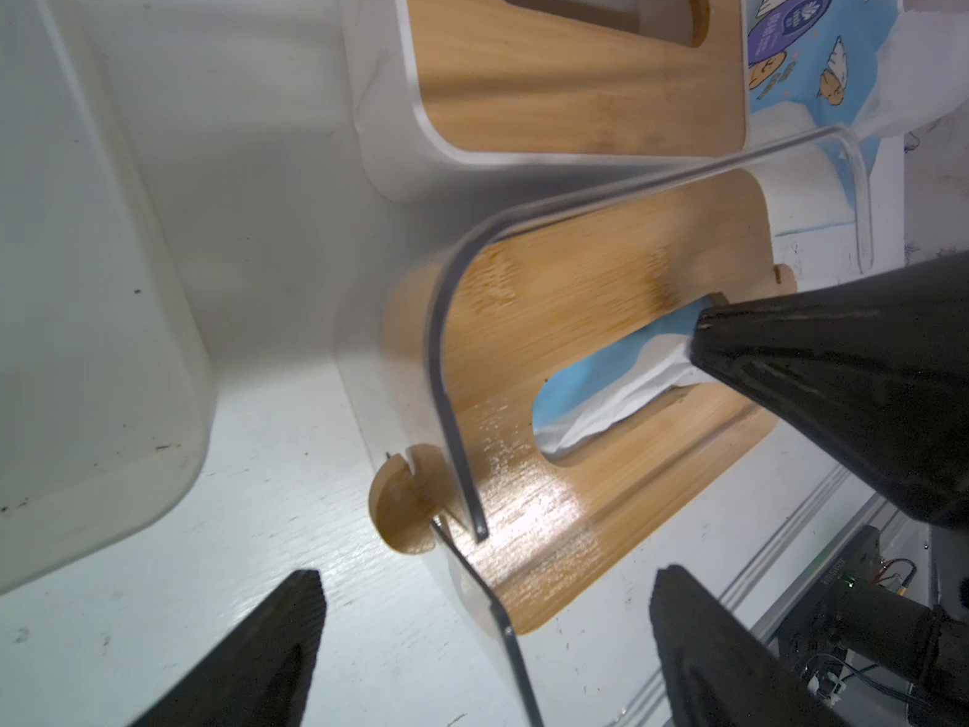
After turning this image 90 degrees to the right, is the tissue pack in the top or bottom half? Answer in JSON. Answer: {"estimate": "bottom"}
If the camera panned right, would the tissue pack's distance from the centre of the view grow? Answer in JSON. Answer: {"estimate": "no"}
